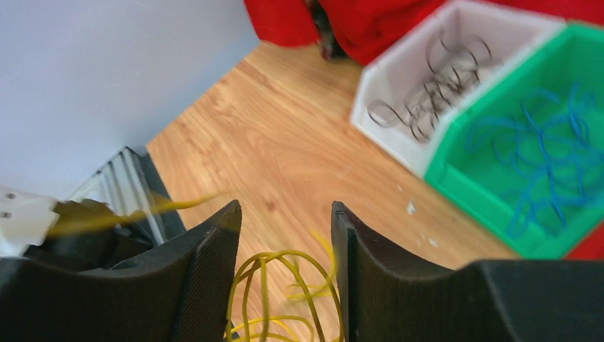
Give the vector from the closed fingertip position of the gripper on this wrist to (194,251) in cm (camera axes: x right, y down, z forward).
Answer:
(-2.3, 0.3, -6.3)

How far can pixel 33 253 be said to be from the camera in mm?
297

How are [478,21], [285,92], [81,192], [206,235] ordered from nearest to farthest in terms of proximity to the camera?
[206,235], [478,21], [285,92], [81,192]

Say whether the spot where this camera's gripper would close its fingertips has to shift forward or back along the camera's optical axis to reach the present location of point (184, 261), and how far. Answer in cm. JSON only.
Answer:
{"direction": "back", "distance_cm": 7.2}

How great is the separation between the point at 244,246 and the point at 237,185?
9.9 centimetres

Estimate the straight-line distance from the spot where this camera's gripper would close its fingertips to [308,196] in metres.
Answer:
0.237

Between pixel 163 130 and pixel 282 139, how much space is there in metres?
0.300

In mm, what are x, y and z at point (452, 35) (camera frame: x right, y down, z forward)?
(181, -157, 357)

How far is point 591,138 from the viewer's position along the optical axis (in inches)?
11.10

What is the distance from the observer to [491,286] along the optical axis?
0.107 feet

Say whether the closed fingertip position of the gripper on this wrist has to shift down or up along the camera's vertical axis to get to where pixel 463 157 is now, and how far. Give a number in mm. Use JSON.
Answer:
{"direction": "up", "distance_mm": 30}

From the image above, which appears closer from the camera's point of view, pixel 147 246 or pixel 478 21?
pixel 478 21

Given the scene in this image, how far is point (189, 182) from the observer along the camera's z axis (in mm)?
499

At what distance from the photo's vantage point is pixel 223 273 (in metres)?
0.110

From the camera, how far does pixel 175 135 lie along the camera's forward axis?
1.938ft

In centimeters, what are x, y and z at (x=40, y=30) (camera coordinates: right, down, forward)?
(-40.7, -21.8, 47.7)

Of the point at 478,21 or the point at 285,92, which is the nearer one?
the point at 478,21

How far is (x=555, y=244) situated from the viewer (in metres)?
0.215

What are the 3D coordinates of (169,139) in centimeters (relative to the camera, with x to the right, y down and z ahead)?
(-25.1, -5.8, 59.4)

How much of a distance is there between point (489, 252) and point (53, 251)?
1.383ft

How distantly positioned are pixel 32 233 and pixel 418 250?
1.239 feet

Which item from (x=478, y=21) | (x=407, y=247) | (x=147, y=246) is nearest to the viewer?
(x=407, y=247)

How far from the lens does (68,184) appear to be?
0.624 m

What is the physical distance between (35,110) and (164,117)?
0.697 feet

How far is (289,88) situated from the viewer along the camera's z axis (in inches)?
20.48

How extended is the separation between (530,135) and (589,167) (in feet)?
0.180

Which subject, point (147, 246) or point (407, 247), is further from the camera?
point (147, 246)
